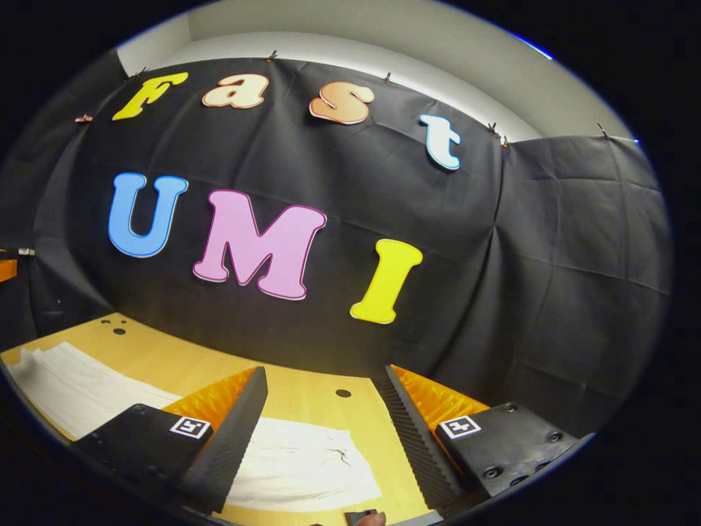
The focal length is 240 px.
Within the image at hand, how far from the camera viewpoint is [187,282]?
25.03 inches

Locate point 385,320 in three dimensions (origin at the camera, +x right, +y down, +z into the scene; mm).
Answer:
(132, 240, 840)

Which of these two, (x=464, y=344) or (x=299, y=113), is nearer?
(x=299, y=113)

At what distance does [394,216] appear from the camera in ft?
2.637

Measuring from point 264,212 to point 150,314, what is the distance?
62.0cm

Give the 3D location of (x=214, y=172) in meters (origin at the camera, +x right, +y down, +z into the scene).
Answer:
(-0.435, -0.345, 0.618)

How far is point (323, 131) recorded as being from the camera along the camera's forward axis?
0.709m

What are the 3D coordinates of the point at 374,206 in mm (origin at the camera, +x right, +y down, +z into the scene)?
(84, -220, 781)

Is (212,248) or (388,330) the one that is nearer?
(212,248)

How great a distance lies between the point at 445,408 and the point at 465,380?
1002mm

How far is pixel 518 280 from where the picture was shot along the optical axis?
0.805 meters

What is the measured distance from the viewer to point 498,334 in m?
0.820

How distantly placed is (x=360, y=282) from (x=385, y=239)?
189 mm

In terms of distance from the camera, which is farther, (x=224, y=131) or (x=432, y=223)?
(x=432, y=223)

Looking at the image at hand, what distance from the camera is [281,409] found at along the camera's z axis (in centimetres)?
53.2

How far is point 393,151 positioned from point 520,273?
761 millimetres

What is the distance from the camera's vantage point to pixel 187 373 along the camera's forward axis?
0.535 metres

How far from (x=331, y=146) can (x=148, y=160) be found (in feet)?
2.205

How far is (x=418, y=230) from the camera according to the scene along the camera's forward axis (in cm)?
83.3

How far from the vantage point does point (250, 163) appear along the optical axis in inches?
25.95

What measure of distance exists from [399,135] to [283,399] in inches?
44.85
